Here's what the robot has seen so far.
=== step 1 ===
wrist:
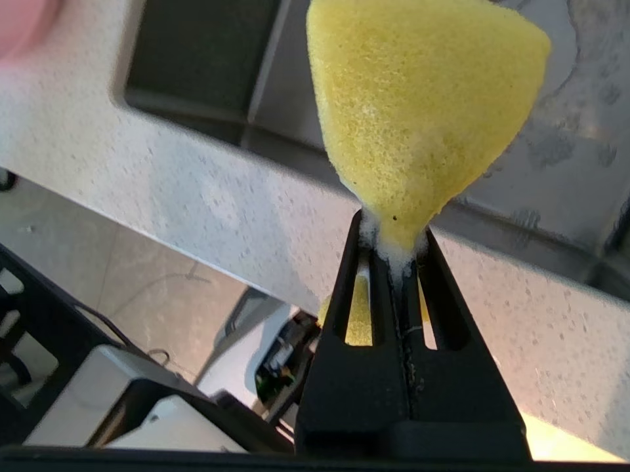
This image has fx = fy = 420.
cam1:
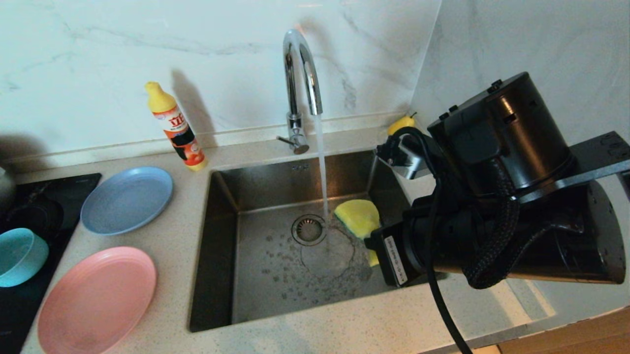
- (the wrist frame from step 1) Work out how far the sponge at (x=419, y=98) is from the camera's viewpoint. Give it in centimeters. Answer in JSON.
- {"answer_cm": 9.3}
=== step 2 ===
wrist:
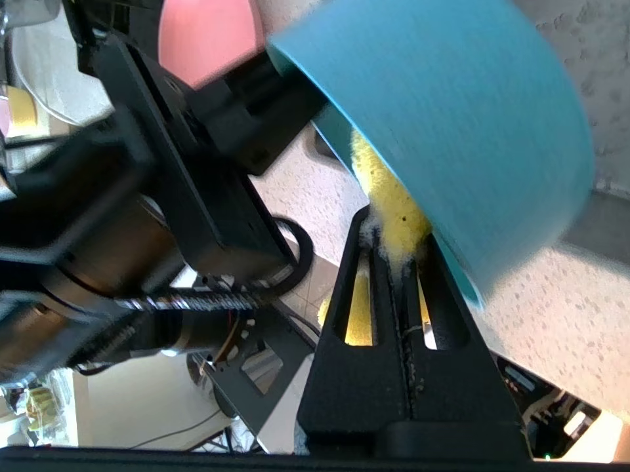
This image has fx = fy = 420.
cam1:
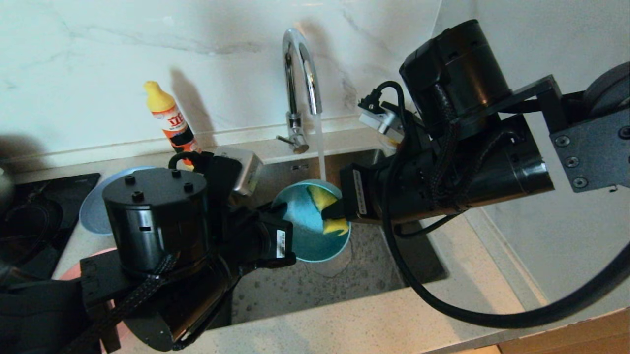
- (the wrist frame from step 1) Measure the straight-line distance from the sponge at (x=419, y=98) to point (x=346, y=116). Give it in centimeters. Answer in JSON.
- {"answer_cm": 1.7}
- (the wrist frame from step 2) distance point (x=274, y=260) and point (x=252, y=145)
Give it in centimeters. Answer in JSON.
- {"answer_cm": 4.4}
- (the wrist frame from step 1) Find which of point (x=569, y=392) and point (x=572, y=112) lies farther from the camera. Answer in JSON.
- {"answer": "point (x=572, y=112)"}
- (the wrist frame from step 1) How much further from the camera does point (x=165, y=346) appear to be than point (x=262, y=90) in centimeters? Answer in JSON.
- {"answer_cm": 97.5}
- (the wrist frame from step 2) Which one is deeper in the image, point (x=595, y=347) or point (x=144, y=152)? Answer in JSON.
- {"answer": "point (x=595, y=347)"}
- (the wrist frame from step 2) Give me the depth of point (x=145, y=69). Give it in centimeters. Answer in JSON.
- {"answer_cm": 17.8}
